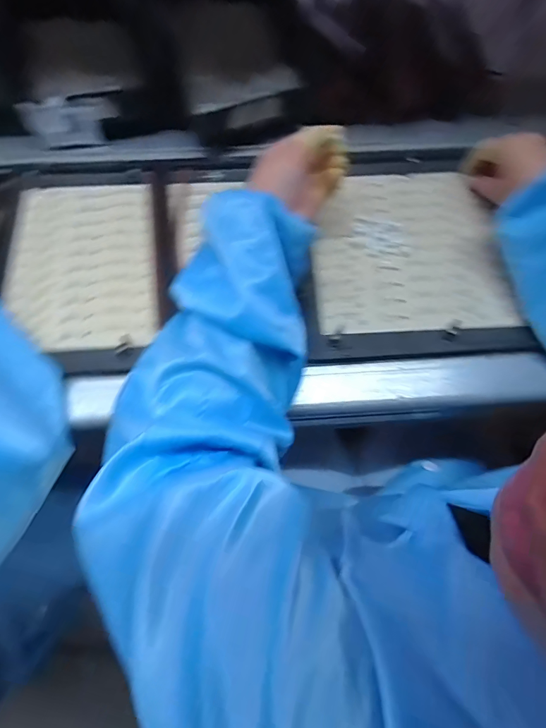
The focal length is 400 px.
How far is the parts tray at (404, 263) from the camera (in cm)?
44.6
